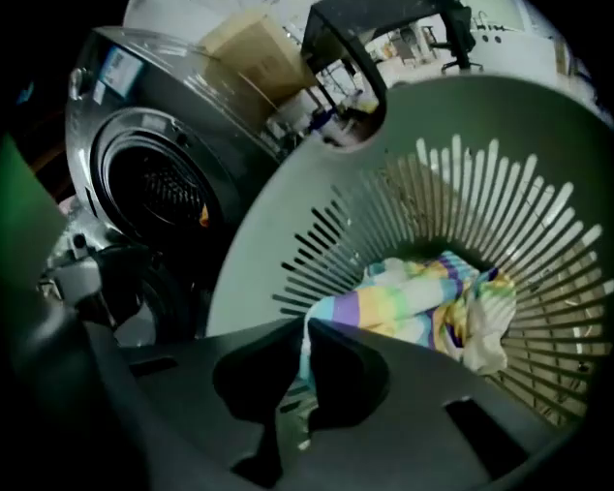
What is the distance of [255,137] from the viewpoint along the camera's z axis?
0.688 ft

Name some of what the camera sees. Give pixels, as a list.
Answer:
- striped cloth (423, 297)

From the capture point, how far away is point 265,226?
161 mm

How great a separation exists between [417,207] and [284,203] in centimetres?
19.7

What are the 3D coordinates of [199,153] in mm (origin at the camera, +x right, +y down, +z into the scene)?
(-192, -165, 205)

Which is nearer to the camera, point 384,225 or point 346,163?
point 346,163

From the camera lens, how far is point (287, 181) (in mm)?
159

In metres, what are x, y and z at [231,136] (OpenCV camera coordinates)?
(-0.124, -0.180, 0.195)

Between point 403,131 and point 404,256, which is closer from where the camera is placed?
point 403,131

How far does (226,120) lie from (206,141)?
49 millimetres

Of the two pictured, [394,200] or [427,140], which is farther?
[394,200]

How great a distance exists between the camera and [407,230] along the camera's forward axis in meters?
0.234

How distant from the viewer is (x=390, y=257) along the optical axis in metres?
0.286

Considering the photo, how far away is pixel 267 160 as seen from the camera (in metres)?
0.240

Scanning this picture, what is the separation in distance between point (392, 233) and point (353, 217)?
0.095 meters

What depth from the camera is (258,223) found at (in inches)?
6.08

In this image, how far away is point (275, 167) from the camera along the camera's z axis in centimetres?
25.2

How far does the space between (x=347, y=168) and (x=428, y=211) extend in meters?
0.146
